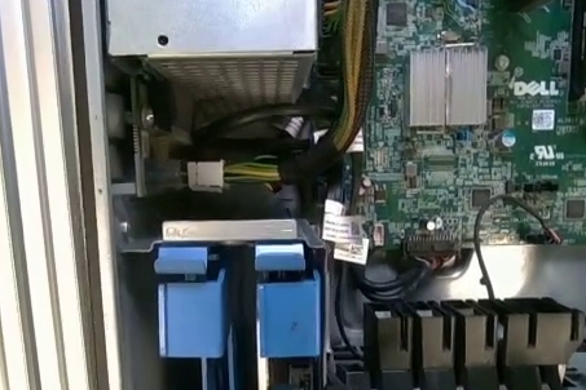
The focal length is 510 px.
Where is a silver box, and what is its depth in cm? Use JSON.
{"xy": [215, 5], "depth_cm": 15.0}
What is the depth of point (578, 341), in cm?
24.0
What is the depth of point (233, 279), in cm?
19.3
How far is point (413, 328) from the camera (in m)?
0.242
